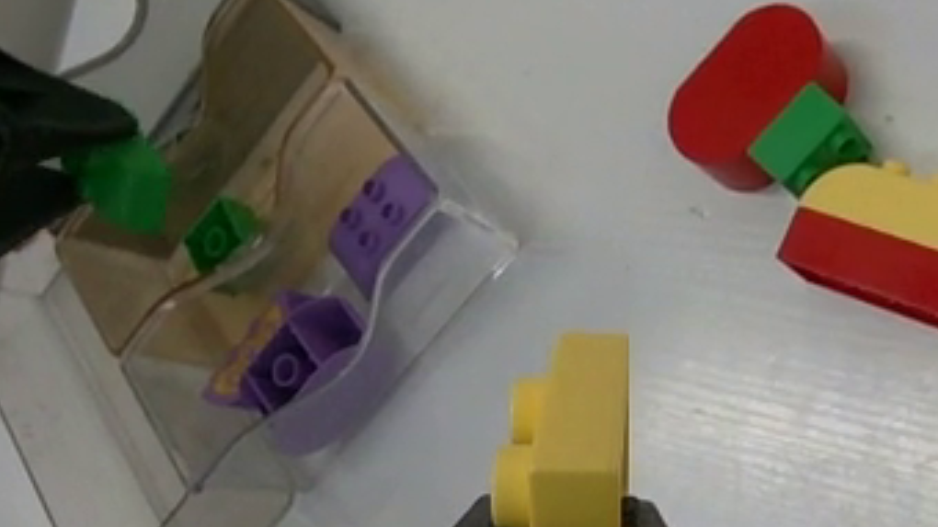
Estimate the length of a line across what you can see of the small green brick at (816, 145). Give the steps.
Real span ≈ 3.1 cm
Edge pixels: (779, 182), (848, 114)
Span in pixels = √((848 − 779)² + (182 − 114)²) = 97 px
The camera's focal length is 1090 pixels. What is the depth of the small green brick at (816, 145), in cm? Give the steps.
Distance = focal length × real span / span in pixels = 1090 × 3.1 / 97 = 34.8 cm
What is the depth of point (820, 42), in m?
0.364
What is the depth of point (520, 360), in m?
0.440
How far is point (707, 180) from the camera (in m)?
0.410
